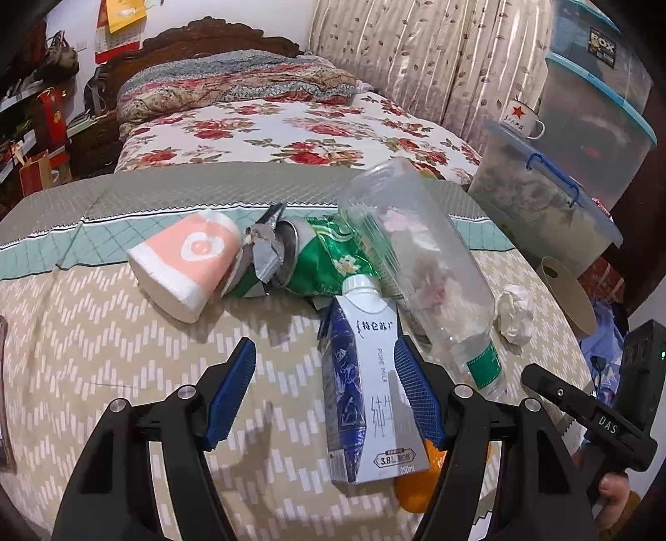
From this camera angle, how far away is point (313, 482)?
0.124 metres

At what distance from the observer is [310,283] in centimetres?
19.4

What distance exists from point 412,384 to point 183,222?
209 mm

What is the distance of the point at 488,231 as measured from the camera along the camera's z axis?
40.4cm

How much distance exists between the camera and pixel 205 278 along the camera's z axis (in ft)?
0.553

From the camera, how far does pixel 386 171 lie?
153mm

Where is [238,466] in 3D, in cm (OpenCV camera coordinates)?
(-5.5, 11.6, 12.1)

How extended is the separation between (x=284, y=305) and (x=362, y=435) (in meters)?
0.127

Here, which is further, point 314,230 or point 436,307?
point 314,230

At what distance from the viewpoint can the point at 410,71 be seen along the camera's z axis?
1.099 meters

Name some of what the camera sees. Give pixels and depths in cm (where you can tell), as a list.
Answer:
- blue-and-white milk carton (371, 395): 12.4 cm
- patterned tablecloth (104, 316)
- floral cover (283, 133): 72.0 cm
- mug (523, 118)
- crumpled tissue (516, 312): 20.8 cm
- orange peel (416, 487): 11.7 cm

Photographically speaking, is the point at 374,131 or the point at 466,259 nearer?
the point at 466,259

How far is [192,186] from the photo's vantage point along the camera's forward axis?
12.37 inches

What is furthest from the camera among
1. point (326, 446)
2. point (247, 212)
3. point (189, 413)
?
point (247, 212)

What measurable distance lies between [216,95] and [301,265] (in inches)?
49.52

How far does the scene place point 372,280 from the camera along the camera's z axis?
177 millimetres

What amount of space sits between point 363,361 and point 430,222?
0.311 ft

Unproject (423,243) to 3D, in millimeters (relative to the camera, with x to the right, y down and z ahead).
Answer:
(60, -23, 149)
